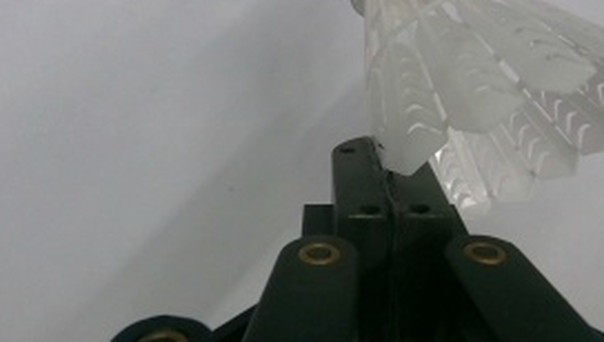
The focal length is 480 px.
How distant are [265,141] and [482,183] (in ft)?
0.264

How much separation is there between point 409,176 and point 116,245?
10.1 cm

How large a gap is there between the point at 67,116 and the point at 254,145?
6.0 cm

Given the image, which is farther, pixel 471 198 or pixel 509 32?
pixel 471 198

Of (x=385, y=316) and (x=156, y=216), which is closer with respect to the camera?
(x=385, y=316)

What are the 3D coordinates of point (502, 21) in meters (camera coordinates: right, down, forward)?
(0.039, -0.029, 0.091)

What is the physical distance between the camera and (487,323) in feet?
0.199

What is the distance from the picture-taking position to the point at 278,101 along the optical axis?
17.0 centimetres

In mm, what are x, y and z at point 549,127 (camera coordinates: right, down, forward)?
(53, -9, 99)

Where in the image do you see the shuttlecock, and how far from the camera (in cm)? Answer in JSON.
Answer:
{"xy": [491, 87], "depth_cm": 8.4}

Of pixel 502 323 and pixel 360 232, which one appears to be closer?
pixel 502 323

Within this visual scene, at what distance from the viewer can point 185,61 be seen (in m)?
0.171

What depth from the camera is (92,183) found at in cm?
15.9

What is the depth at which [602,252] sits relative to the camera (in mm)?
169

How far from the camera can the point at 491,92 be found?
0.274 ft

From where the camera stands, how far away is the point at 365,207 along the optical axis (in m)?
0.090

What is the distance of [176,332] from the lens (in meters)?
0.064

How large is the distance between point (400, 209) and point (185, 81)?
0.107 meters
